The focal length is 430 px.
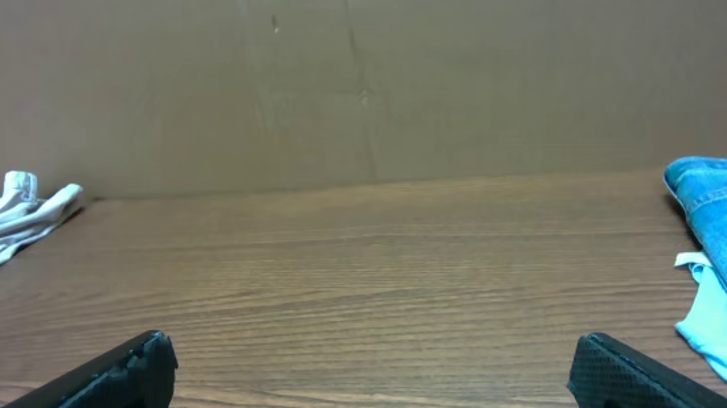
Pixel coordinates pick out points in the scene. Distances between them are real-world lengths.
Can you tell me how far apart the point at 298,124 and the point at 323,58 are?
104 millimetres

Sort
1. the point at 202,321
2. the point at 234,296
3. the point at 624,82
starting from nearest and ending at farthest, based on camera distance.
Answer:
the point at 202,321 → the point at 234,296 → the point at 624,82

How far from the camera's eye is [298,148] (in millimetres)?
645

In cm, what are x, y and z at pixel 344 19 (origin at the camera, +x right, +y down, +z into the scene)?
(-2.4, -23.8, 54.7)

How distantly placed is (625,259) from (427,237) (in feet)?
0.650

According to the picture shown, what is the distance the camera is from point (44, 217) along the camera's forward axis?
2.125 feet

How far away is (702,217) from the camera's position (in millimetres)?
387

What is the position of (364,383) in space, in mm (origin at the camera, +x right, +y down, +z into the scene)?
(1, 133, 318)

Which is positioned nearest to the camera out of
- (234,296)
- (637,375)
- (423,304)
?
(637,375)

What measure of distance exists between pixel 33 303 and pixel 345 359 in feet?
1.266

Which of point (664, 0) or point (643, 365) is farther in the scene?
point (664, 0)

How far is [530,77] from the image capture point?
54.3cm

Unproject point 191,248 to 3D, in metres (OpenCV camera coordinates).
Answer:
(-0.219, 0.057, 0.549)

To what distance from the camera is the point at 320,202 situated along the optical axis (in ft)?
2.021

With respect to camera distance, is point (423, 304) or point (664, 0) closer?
point (423, 304)

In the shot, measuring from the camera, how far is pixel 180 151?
68.2 cm

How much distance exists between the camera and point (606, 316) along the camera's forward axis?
1.113 feet

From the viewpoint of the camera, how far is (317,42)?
566 millimetres

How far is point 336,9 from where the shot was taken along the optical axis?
0.543 meters

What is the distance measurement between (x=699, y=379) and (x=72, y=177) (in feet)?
2.887

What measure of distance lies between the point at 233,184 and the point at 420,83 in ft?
1.111

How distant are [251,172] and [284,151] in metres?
0.070

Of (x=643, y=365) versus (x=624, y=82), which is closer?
(x=643, y=365)
